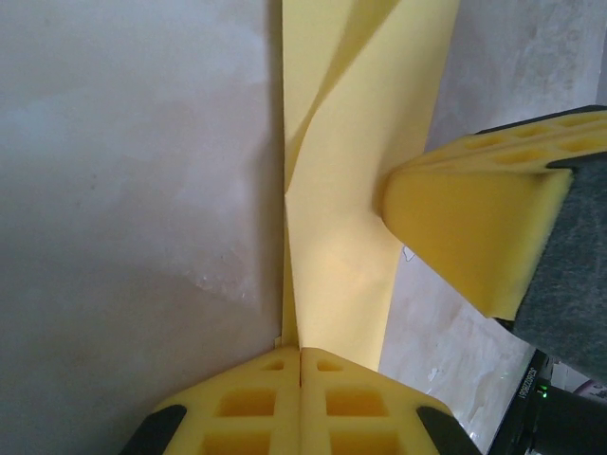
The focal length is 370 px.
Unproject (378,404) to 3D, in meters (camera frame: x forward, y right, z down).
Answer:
(0.069, 0.015, 0.032)

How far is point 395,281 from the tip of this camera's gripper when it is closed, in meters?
0.053

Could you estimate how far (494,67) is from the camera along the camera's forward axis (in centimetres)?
17.1

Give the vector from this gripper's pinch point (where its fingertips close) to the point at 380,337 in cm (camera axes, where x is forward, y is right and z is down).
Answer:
(2.9, 2.7, 0.1)

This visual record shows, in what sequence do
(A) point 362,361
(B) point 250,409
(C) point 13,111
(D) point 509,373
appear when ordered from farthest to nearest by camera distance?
(D) point 509,373 > (A) point 362,361 > (B) point 250,409 > (C) point 13,111

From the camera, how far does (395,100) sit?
10.3 cm

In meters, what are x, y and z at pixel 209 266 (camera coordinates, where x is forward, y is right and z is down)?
(0.074, -0.017, 0.007)

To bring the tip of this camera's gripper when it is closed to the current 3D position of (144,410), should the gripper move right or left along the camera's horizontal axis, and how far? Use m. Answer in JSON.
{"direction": "left", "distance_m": 0.029}

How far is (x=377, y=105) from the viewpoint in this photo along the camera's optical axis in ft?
0.319

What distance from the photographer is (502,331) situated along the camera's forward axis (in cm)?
25.9

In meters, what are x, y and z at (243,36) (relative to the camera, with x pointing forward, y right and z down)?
(0.071, -0.010, -0.037)

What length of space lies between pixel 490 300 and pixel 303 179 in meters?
0.048

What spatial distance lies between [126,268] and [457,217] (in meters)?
0.067

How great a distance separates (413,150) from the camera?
11.3cm

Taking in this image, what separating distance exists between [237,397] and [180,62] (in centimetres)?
6.2

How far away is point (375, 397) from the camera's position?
2.78 inches

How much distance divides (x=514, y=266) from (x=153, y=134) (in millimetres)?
72

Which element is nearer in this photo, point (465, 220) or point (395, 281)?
point (465, 220)

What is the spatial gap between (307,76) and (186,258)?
0.155 ft

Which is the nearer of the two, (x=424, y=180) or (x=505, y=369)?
(x=424, y=180)

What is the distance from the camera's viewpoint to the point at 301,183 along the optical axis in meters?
0.086

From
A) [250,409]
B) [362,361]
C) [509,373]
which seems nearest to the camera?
[250,409]

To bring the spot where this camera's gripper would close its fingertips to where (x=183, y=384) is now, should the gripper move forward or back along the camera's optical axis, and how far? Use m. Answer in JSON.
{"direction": "back", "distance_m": 0.020}

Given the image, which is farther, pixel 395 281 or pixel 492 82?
pixel 492 82

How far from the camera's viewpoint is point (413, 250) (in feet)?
0.301

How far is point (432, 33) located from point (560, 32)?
20.8 centimetres

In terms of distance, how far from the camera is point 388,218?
3.80 inches
